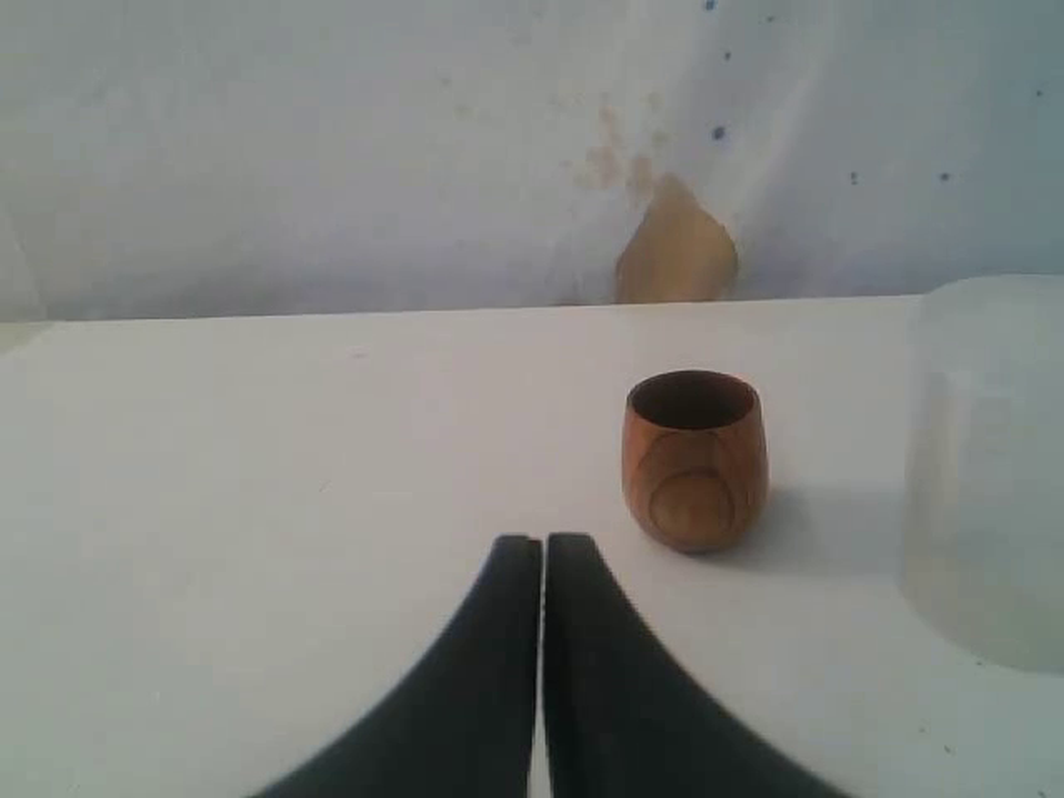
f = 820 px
(1) Should a gripper that must stay clear of the frosted cup located at (x=985, y=524) avoid moving left from the small brown wooden cup located at (x=692, y=449), as seen by the camera?
Solution: No.
(2) Scanning the image left to right, which of the small brown wooden cup located at (x=692, y=449) or the frosted cup located at (x=985, y=524) would the arm reach last?
Solution: The frosted cup.
